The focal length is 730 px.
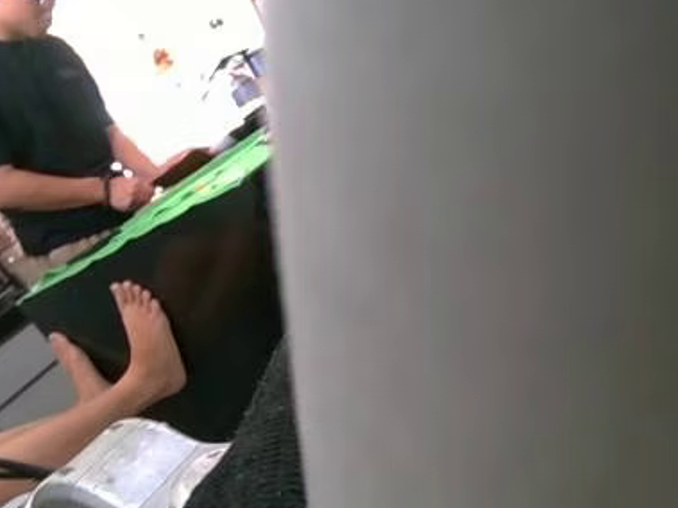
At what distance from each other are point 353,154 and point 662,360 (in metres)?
0.03

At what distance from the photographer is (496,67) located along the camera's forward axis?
4.2 cm

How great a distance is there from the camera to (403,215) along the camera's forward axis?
48 mm

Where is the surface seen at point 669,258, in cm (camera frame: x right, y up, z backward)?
(2.0, 0.0, -4.1)

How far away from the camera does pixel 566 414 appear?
1.84 inches

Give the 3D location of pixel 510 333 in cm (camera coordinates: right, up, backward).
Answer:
(1.1, -0.5, -4.6)

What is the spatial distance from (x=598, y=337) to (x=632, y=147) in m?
0.01

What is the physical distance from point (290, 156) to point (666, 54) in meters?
0.03

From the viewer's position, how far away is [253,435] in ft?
0.24

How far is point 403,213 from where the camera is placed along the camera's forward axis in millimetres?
48

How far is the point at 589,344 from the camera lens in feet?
0.15

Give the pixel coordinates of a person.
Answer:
[22,113]

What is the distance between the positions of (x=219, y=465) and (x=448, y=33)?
1.91 inches

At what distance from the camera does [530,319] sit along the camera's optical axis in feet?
0.15

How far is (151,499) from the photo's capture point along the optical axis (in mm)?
299
